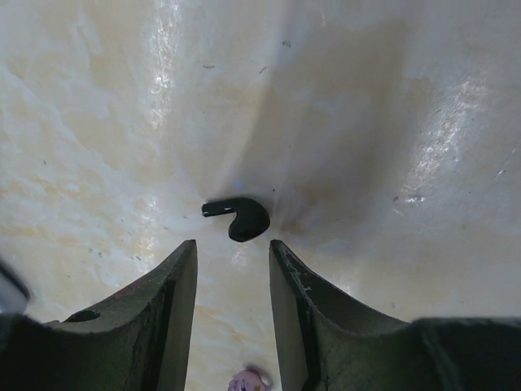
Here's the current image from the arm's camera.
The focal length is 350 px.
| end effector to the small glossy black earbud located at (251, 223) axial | 6 millimetres. |
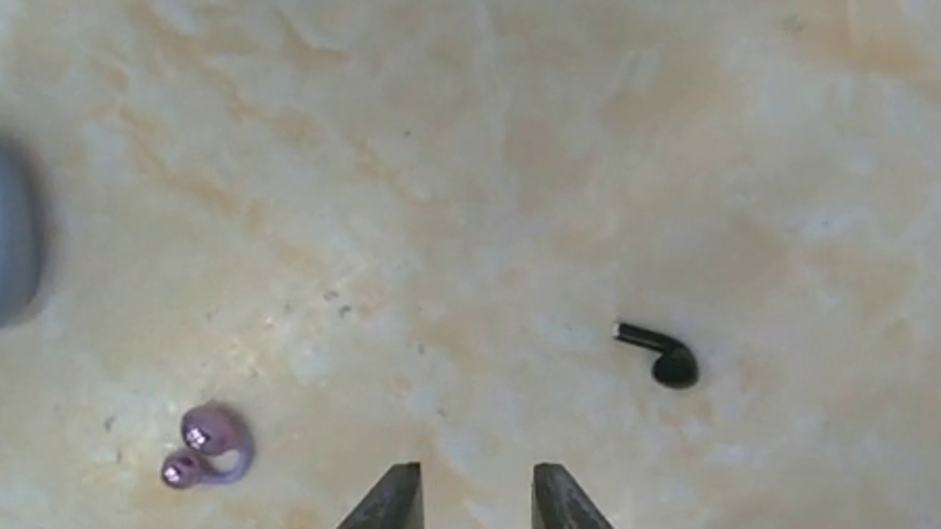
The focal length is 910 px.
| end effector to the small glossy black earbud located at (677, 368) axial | 111 millimetres. |
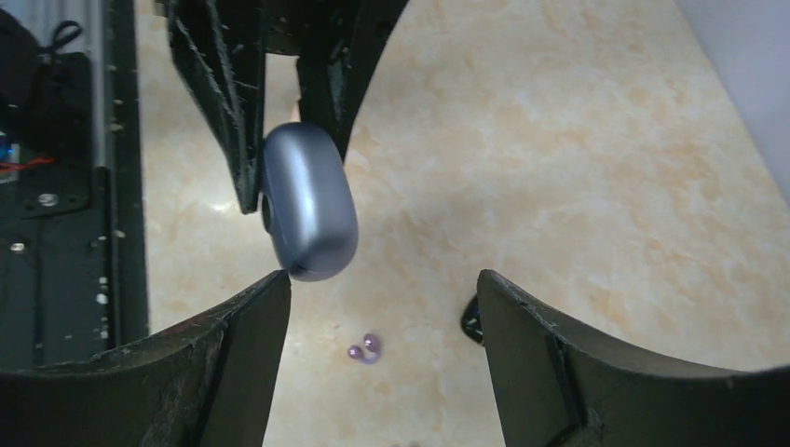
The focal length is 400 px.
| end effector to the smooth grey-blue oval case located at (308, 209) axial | 16 millimetres. |
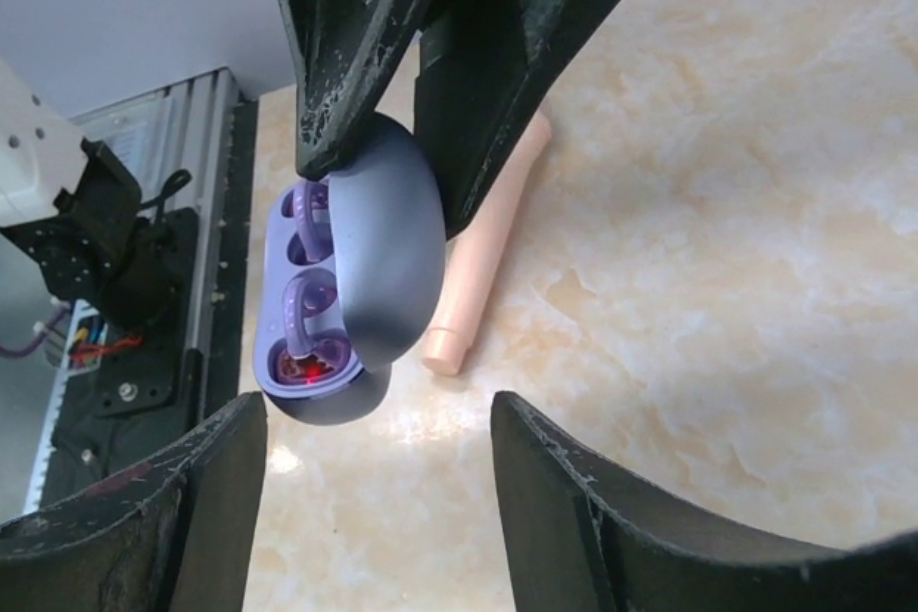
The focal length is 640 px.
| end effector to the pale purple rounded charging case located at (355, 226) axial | 8 millimetres. |
